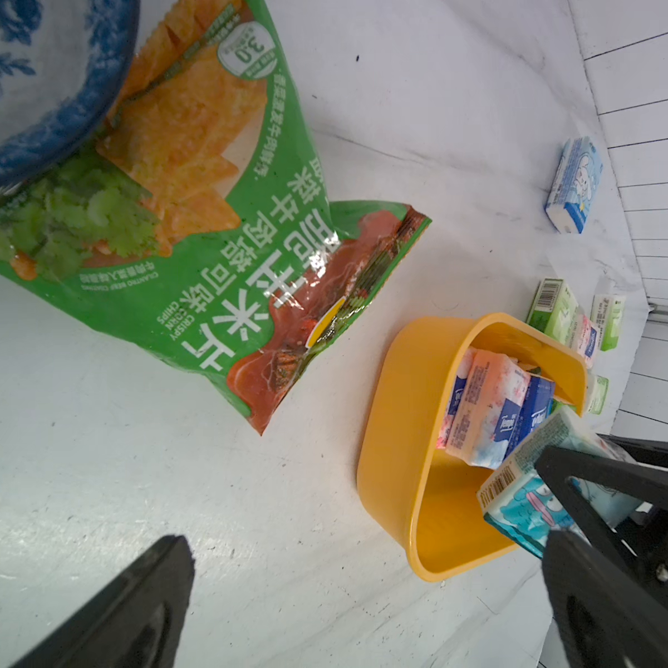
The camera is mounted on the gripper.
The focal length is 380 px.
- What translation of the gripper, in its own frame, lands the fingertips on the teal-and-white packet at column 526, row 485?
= 8.4 cm right, 5.8 cm down, 7.3 cm forward.
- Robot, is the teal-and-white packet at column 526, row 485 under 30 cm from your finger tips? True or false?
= True.
